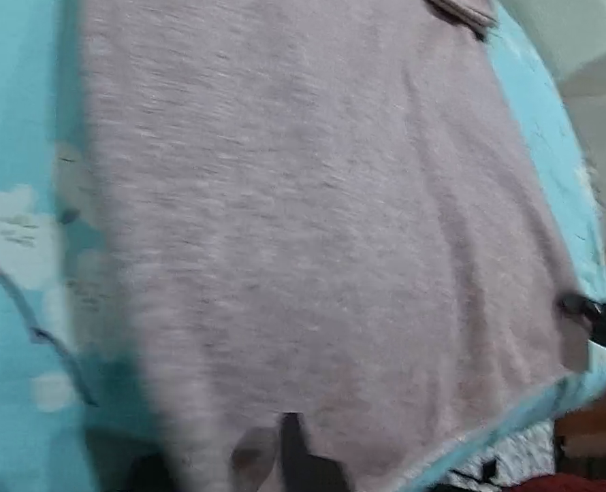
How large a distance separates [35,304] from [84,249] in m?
0.021

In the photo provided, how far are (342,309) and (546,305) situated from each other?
246mm

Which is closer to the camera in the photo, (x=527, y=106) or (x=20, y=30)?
(x=20, y=30)

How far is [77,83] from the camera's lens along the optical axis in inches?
4.52

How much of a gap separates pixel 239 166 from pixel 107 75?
0.185ft

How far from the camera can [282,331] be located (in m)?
0.138

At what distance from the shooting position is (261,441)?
0.118 m

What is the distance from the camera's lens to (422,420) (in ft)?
0.573

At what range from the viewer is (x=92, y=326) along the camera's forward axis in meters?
0.100

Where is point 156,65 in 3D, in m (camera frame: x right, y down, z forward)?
(-0.050, -0.067, 0.135)

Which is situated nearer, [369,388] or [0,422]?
[0,422]

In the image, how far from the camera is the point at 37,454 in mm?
79

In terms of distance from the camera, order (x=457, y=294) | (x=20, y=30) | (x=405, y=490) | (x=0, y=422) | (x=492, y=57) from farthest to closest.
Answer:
(x=492, y=57) → (x=457, y=294) → (x=405, y=490) → (x=20, y=30) → (x=0, y=422)

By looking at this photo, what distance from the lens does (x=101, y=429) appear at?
3.68 inches

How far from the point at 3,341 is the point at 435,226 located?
20.7cm

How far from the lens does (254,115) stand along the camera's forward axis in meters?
0.160

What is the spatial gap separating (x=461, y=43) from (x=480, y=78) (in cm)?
4.2

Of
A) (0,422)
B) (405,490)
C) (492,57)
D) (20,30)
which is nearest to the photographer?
(0,422)

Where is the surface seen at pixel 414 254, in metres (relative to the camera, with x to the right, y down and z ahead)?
(0.055, 0.003, 0.203)

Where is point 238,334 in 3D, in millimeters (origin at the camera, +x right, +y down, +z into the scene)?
(-20, 27, 126)

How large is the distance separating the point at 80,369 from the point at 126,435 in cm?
2.2

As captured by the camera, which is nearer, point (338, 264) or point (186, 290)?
point (186, 290)

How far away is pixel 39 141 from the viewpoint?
10.2 centimetres
